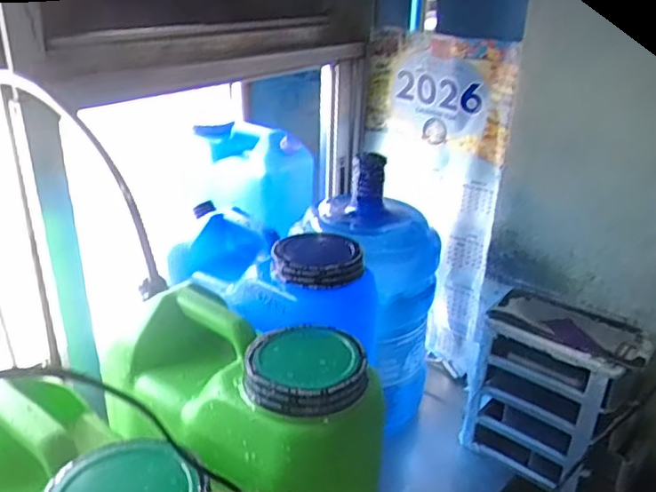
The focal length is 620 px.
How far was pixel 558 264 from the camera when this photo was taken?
1.047 m

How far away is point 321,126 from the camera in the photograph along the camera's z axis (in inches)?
54.08

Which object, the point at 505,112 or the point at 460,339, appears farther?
the point at 460,339

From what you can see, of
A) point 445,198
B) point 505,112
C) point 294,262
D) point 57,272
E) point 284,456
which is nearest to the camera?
point 284,456

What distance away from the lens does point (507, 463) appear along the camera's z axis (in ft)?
3.558

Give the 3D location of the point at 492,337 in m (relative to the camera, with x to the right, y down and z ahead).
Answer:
(0.273, 0.152, 1.034)

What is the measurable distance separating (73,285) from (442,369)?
77.3 cm

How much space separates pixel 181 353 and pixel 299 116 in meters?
0.855

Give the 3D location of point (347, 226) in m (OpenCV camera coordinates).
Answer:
(0.033, -0.033, 1.075)

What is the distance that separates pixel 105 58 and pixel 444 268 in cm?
75.3

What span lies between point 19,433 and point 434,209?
0.900 m

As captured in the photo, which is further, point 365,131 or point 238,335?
point 365,131

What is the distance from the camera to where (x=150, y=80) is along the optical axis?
0.973 meters

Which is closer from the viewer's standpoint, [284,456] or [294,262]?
[284,456]

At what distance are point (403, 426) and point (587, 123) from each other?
0.643 m

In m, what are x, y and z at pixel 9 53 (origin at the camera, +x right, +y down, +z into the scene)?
(-0.394, -0.238, 0.773)

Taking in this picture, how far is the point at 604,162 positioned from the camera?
40.08 inches

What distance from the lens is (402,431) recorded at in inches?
47.08

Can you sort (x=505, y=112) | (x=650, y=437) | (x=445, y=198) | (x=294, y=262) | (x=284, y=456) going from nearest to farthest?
(x=284, y=456) < (x=294, y=262) < (x=650, y=437) < (x=505, y=112) < (x=445, y=198)

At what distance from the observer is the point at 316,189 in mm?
1424

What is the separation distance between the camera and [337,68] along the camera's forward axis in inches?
48.21

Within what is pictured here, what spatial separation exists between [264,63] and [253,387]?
0.697m

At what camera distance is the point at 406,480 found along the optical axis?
1197mm
